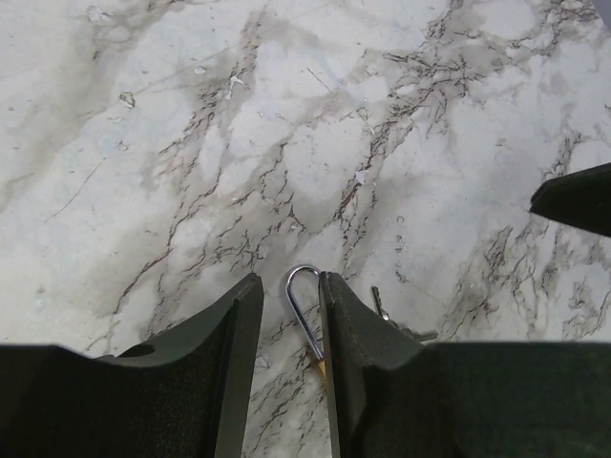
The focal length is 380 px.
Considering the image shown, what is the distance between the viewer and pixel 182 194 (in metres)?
0.185

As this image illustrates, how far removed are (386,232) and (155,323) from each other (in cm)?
13.8

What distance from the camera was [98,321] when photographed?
160 mm

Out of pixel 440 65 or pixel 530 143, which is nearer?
pixel 440 65

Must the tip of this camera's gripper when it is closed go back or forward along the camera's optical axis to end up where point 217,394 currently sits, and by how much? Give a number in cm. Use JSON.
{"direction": "back", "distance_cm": 7.2}

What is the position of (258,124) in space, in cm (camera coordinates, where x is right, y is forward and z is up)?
(-2.8, 20.8, 6.1)

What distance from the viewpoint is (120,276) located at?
0.167 meters

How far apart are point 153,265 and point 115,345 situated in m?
0.038

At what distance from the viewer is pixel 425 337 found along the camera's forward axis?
226 millimetres

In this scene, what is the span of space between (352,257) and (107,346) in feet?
0.429

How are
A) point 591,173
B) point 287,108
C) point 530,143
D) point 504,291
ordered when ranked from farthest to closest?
point 530,143 > point 504,291 > point 287,108 > point 591,173

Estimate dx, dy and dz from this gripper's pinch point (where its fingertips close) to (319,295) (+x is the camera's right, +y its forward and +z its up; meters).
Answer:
(0.013, 0.053, -0.015)

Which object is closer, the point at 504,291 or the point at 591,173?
the point at 591,173

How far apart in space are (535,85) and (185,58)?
292mm

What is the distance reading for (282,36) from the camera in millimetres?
226

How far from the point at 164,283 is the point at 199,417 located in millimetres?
120

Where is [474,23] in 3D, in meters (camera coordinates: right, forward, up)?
(0.136, 0.304, 0.173)

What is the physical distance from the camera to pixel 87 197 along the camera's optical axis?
0.167 m

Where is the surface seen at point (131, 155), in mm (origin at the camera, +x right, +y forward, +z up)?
(-85, 178, 38)

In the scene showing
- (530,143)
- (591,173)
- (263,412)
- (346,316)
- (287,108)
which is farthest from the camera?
(530,143)

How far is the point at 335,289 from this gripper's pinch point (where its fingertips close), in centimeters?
3.1

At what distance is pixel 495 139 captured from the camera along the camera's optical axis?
288 millimetres

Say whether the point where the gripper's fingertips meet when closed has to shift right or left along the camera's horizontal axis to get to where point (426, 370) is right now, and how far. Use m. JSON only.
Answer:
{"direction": "right", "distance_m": 0.018}

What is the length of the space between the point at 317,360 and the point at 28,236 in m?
0.144

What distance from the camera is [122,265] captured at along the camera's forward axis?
168 mm

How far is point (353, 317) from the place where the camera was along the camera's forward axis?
9.5cm

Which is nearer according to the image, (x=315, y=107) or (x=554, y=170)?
(x=315, y=107)
